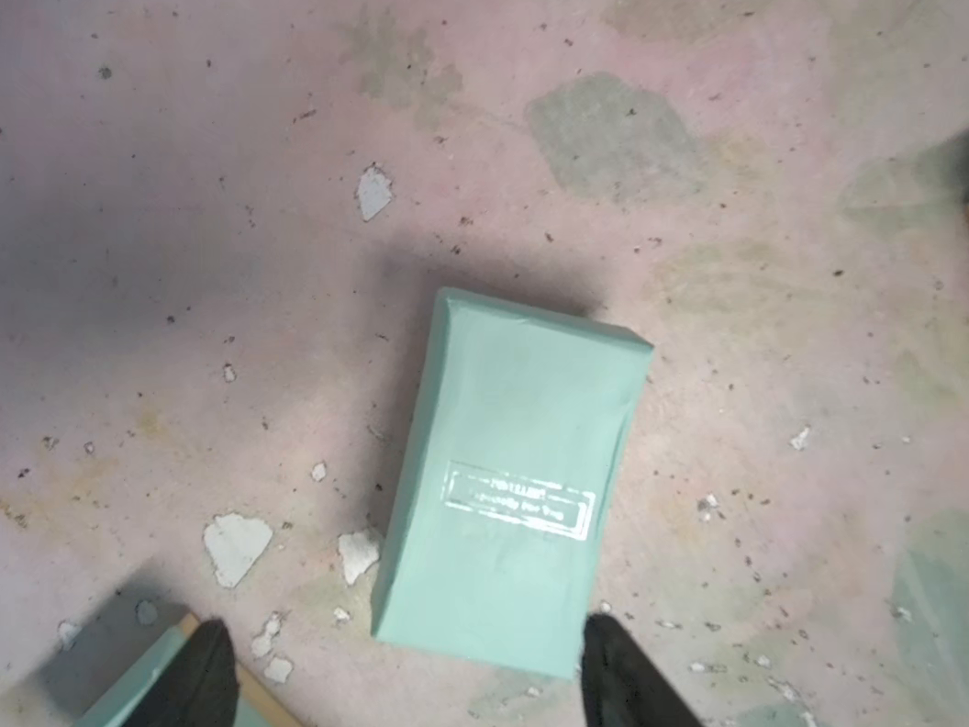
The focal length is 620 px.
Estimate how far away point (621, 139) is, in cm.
16.2
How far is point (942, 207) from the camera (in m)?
0.17
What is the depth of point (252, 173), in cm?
16.0
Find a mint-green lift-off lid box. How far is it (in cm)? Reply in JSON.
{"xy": [532, 384], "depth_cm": 14.0}
